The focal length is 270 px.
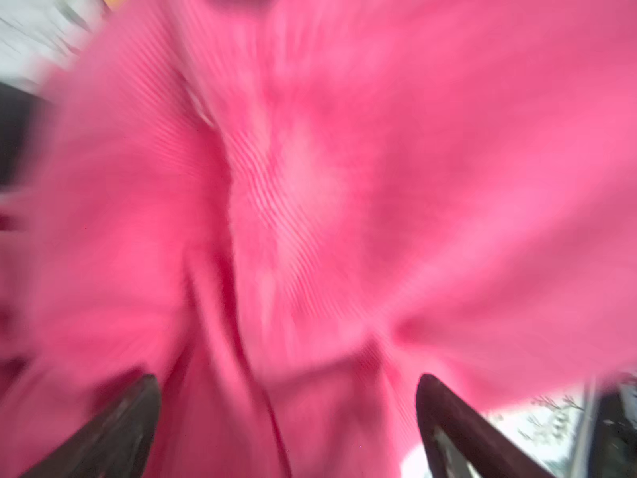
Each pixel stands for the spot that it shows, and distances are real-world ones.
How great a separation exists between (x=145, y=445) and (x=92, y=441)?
0.025m

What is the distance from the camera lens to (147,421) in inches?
3.18

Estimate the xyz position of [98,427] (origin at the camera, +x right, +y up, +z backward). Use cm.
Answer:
(-5.7, -4.6, -6.4)

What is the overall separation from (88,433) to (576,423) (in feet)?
1.164

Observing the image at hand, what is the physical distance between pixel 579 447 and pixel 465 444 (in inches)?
10.71

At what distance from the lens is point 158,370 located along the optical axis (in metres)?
0.096

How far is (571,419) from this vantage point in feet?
0.838

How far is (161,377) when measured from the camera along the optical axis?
0.317 ft

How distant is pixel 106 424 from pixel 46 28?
0.939 ft

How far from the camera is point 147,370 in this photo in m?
0.095

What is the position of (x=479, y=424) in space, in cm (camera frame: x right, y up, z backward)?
(4.0, -4.3, -7.2)

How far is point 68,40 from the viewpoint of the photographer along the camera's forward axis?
193 millimetres

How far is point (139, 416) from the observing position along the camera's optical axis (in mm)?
77

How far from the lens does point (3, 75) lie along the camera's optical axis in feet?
0.545

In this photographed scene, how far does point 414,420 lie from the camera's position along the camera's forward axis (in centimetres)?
10.8

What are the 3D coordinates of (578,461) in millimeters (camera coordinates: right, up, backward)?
(210, -169, -243)
